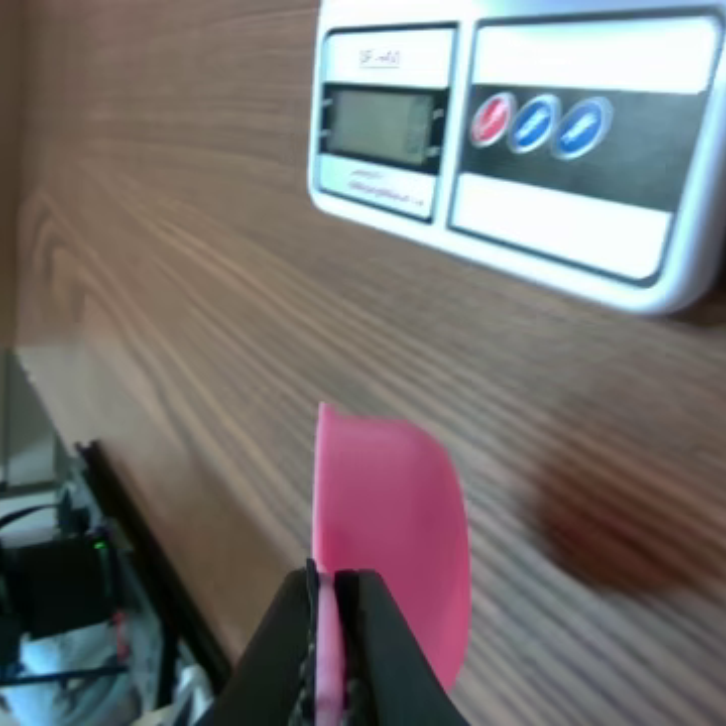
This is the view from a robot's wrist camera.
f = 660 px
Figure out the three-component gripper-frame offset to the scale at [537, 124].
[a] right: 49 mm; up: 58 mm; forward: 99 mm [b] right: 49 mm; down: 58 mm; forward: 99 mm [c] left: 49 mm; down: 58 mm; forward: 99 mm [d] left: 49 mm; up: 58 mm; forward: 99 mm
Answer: [a] right: 49 mm; up: 58 mm; forward: 99 mm
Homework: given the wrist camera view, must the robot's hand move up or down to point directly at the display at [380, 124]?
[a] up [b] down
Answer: [a] up
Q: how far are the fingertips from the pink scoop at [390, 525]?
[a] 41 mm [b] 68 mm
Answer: [a] 41 mm
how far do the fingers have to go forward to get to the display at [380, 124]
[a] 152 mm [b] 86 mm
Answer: [a] 152 mm
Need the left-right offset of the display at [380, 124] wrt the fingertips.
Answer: Right: 13 mm.
